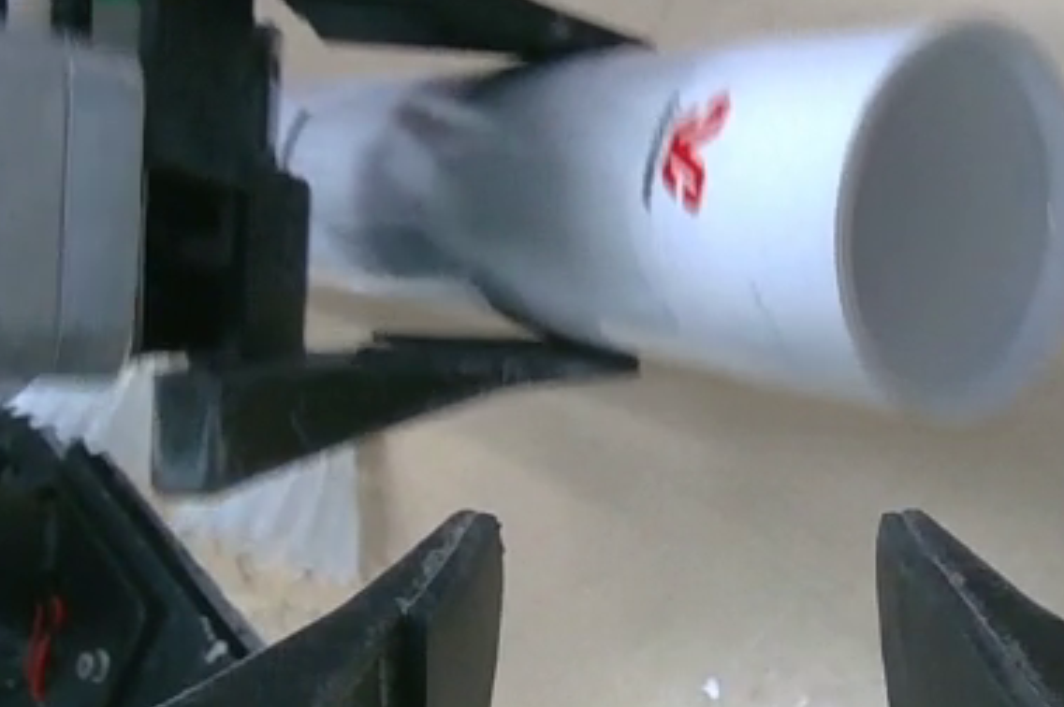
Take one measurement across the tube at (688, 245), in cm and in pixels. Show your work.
Real size ≈ 5.9 cm
Opposite edges: (672, 53), (699, 369)
Size in the image = sqrt((699 - 672)^2 + (369 - 53)^2) = 317 px
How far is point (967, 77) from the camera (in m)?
0.206
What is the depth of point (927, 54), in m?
0.200
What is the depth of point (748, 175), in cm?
20.5
